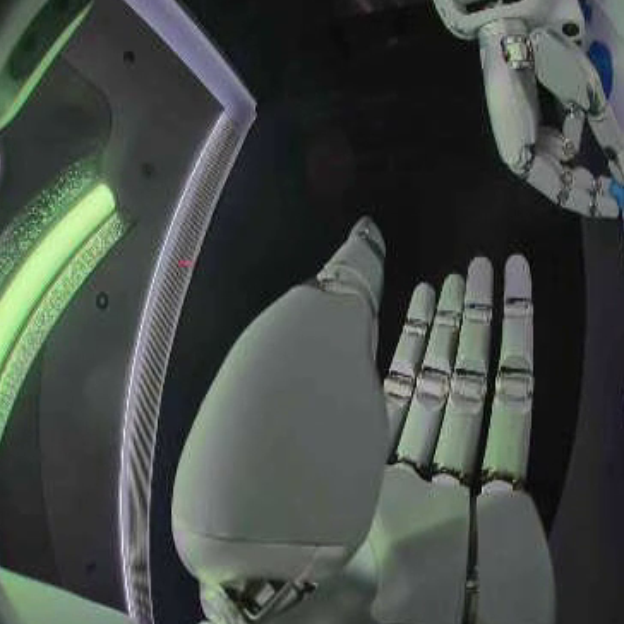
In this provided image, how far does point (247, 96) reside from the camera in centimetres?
162.6

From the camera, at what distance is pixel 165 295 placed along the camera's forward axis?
4.750ft

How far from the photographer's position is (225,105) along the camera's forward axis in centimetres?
150.9

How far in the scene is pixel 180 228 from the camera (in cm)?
148.9

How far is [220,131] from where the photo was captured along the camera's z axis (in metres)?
1.543

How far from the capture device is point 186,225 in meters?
1.510

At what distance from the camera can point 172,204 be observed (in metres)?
1.447
